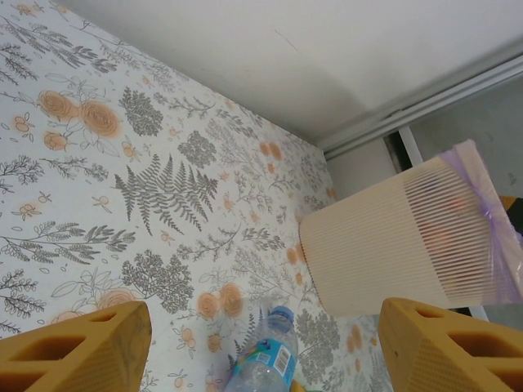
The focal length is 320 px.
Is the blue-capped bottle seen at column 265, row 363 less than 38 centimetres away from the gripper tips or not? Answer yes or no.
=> yes
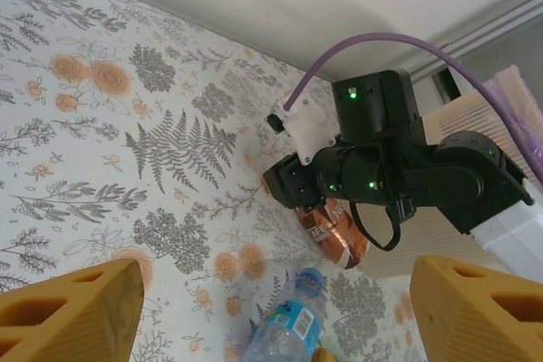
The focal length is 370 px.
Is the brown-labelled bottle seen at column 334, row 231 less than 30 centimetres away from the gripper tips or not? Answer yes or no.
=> no
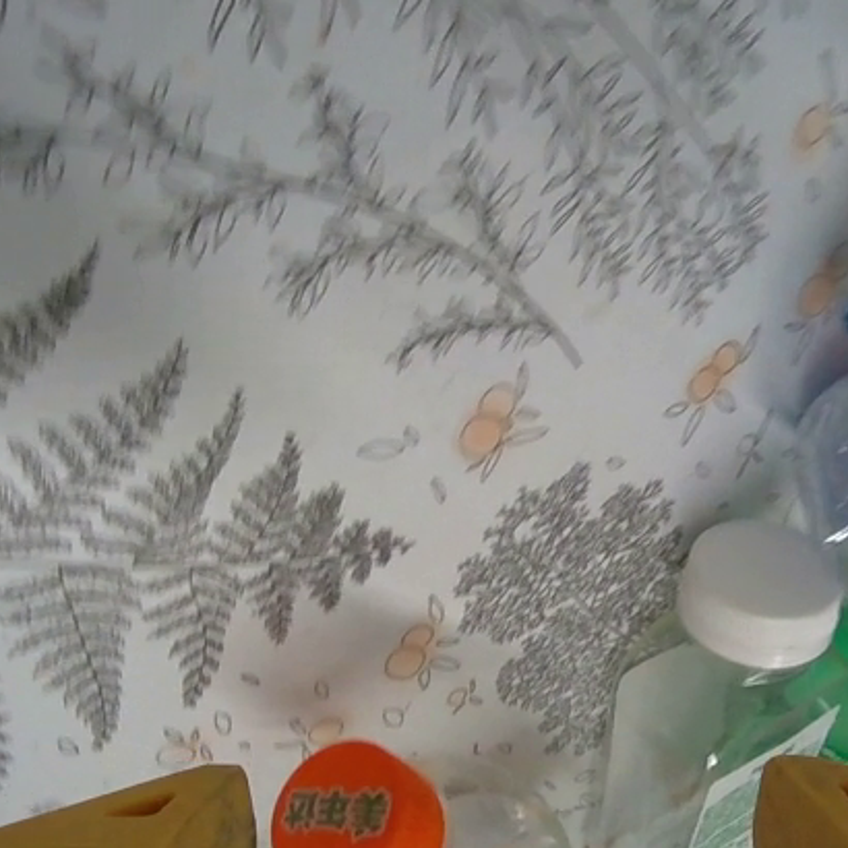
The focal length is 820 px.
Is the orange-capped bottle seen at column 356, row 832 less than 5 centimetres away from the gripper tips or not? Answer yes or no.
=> no
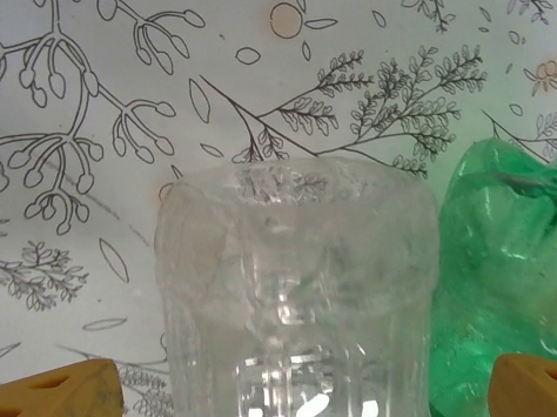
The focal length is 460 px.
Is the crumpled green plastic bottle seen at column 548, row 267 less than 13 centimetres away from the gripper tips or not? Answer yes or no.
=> yes
